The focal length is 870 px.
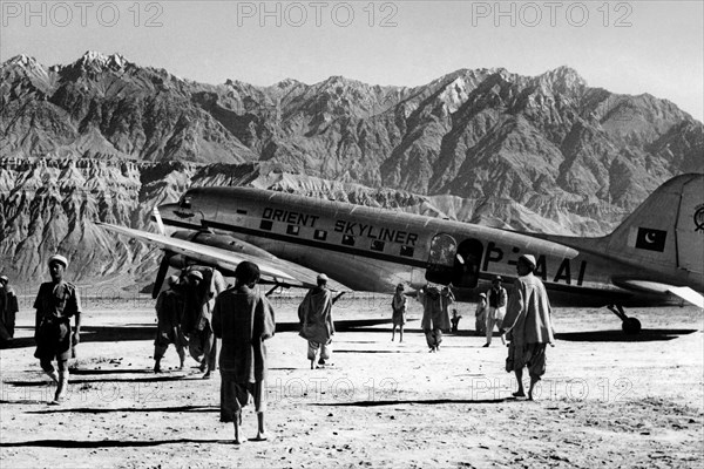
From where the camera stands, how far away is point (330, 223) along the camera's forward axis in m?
31.1

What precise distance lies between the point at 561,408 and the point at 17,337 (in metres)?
18.8

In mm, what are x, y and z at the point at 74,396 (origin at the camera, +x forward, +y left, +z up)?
(14875, 4744, -2778)

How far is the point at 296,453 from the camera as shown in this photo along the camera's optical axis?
11047 millimetres

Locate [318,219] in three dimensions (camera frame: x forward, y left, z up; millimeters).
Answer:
(31375, 1206, 529)

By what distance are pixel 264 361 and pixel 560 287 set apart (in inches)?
682

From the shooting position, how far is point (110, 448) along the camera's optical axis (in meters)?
11.2

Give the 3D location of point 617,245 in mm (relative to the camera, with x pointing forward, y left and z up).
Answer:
(27062, -8266, -347)

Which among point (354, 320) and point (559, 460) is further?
point (354, 320)

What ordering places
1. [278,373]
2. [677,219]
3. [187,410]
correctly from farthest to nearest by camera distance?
1. [677,219]
2. [278,373]
3. [187,410]

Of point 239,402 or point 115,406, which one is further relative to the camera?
point 115,406

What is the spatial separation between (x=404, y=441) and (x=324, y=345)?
679 centimetres

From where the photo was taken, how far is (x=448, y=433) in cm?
1221

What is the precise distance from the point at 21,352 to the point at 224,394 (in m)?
12.6

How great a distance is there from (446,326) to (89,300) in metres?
46.0

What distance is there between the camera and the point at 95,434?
39.3 feet

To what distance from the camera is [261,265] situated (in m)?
29.2

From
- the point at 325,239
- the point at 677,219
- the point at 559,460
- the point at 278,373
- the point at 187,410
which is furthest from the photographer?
the point at 325,239

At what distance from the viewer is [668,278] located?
2598 cm

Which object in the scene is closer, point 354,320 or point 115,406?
point 115,406

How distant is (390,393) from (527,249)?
13.3m

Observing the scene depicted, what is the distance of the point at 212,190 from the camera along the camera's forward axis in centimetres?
3441

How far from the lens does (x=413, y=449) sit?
1131cm
